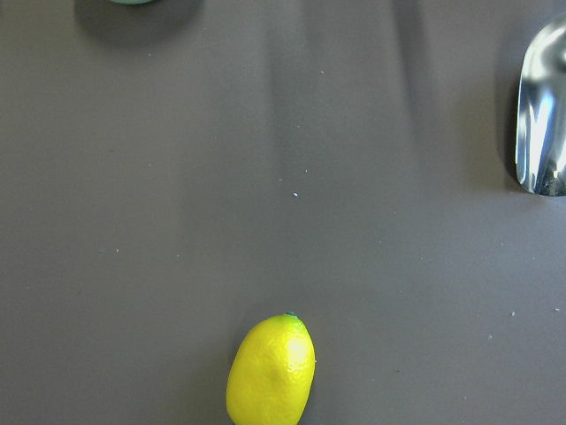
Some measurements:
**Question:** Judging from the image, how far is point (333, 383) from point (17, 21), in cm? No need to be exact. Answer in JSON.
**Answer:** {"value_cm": 47}

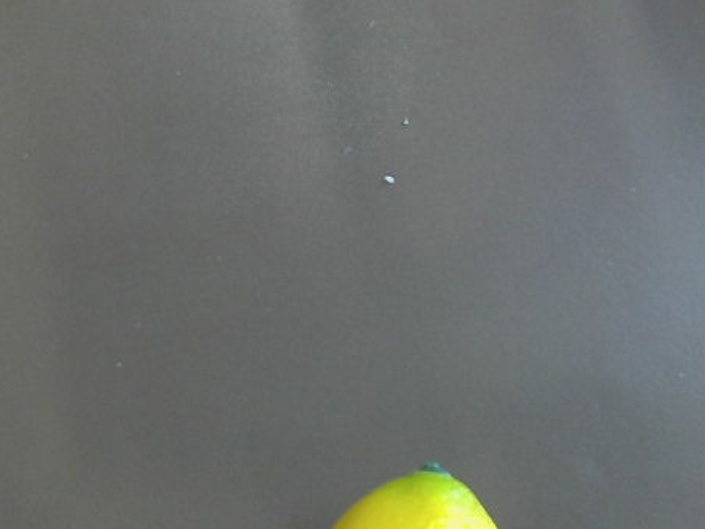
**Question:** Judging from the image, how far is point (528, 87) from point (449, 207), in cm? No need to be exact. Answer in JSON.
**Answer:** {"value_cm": 6}

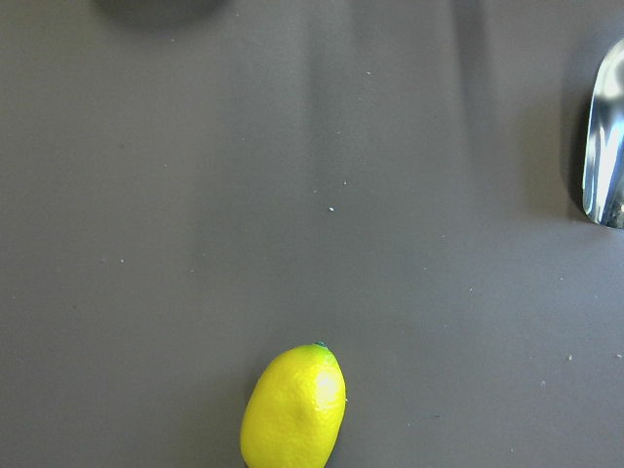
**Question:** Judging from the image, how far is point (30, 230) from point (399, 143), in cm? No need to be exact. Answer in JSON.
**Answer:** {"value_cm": 30}

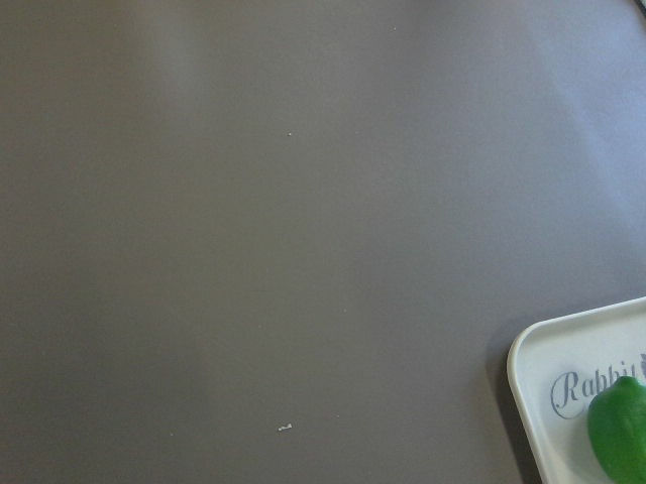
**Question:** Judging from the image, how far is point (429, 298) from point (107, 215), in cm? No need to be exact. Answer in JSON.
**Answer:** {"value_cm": 21}

